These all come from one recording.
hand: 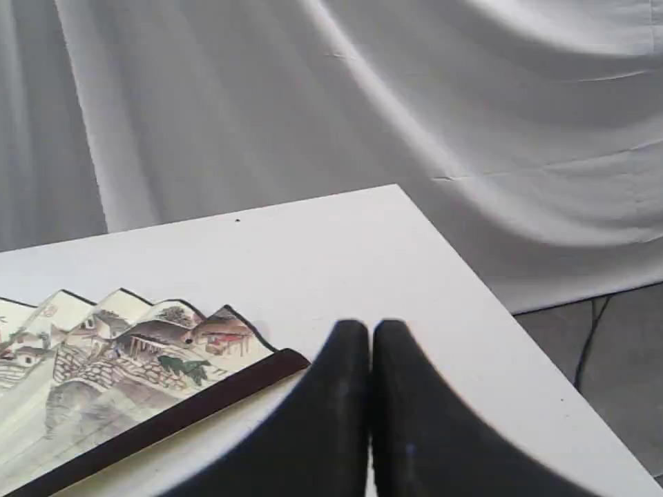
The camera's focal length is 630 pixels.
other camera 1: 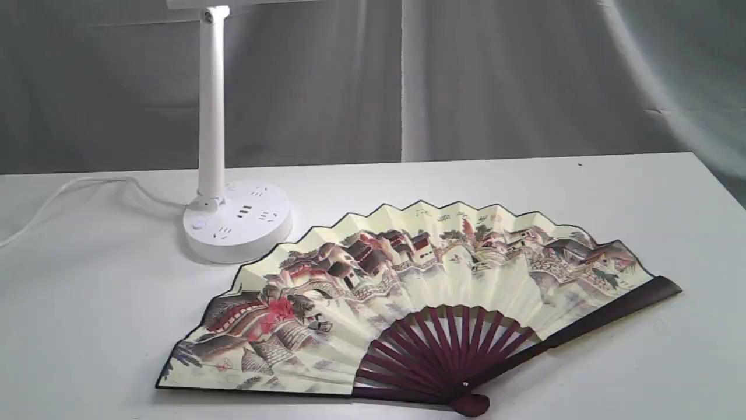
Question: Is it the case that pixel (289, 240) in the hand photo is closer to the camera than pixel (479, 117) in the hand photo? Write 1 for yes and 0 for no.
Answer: 1

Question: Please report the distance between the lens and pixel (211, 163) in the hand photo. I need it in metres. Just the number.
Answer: 1.21

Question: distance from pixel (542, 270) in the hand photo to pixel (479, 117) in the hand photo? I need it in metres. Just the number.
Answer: 0.50

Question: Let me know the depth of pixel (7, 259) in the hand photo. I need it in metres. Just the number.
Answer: 0.64

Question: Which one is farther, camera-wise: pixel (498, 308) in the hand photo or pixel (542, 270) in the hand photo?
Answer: pixel (542, 270) in the hand photo

